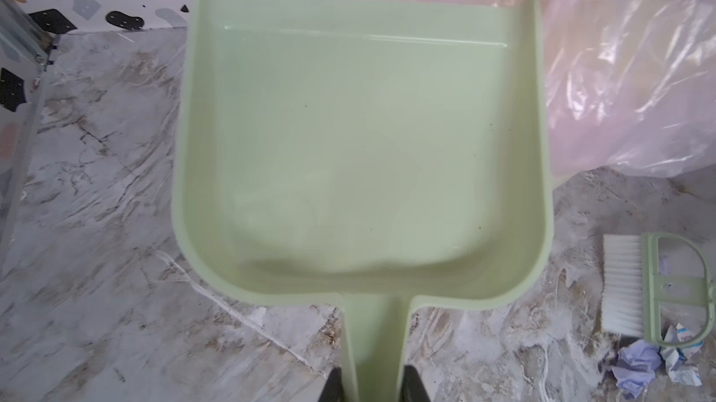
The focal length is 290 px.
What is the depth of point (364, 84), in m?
0.12
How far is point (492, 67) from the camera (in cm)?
12.5
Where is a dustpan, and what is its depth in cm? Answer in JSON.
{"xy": [355, 142], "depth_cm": 11.6}
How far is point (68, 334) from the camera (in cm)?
28.5
